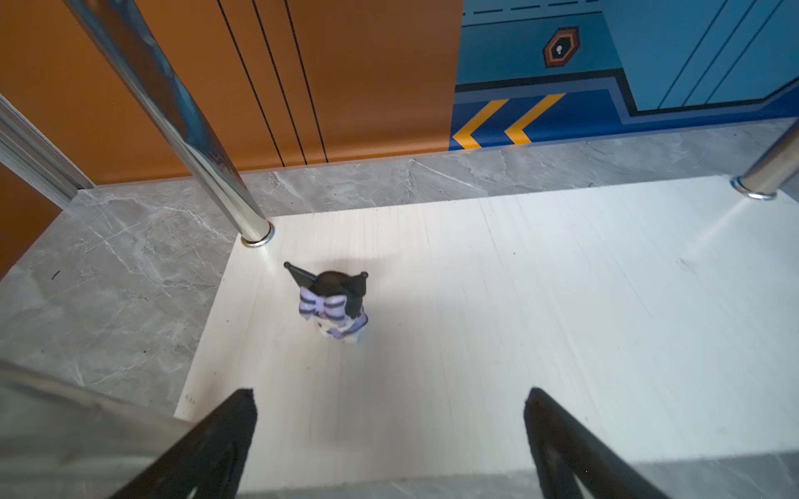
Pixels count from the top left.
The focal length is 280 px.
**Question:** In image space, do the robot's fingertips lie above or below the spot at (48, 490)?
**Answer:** above

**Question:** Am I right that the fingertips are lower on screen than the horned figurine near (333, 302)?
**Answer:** yes

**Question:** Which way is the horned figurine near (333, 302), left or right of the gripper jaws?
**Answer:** left

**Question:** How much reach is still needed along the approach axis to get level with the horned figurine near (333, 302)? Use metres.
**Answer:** 0.065

